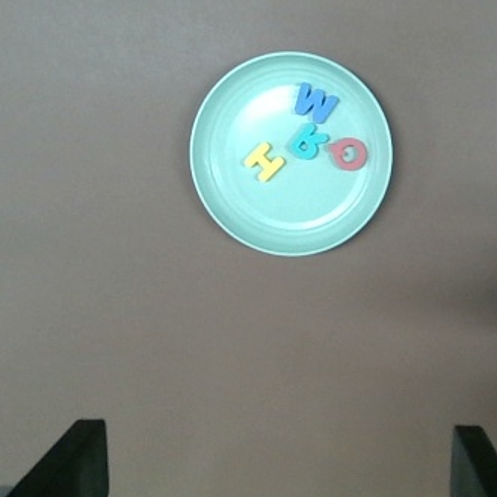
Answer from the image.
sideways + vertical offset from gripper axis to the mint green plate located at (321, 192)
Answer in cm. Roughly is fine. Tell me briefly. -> Move 1cm to the right and 7cm up.
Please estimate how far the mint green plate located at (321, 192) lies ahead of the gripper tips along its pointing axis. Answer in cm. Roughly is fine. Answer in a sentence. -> The axial distance from the jaws to the mint green plate located at (321, 192) is 44cm.
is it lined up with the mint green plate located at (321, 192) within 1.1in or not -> No
